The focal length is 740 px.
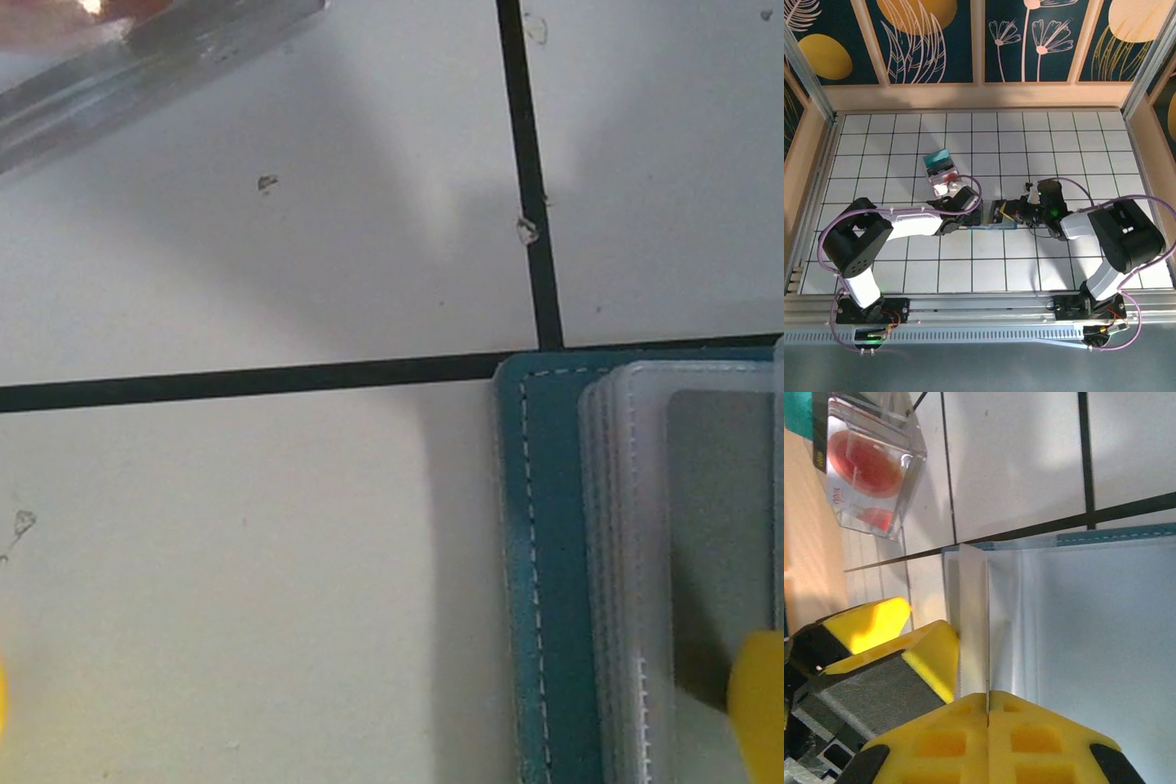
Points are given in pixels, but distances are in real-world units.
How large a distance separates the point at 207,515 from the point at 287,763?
36 mm

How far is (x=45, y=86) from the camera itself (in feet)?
0.35

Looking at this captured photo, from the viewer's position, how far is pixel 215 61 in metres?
0.12

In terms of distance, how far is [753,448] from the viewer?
0.10 metres

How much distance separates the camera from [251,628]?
0.10 metres

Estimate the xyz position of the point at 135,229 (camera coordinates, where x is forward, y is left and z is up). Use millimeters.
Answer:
(110, 39, 25)

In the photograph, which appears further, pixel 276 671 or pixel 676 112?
pixel 676 112

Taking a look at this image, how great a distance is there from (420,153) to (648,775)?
9.4cm

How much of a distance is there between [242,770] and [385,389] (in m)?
0.06

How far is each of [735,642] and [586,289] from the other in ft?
0.18

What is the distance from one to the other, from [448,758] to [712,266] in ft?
0.28

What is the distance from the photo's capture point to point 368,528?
10.6 centimetres

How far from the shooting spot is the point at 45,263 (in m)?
0.11

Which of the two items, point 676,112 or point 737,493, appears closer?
point 737,493

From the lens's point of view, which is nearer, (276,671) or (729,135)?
(276,671)

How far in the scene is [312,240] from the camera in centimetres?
11.3

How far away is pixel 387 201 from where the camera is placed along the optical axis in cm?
11.5

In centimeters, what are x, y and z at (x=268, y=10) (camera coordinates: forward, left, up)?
(11.6, 2.0, 6.1)

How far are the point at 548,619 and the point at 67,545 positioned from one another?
6.8 centimetres

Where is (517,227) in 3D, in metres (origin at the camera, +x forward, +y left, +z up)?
(0.116, -0.019, 0.026)

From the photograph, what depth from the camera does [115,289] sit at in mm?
108
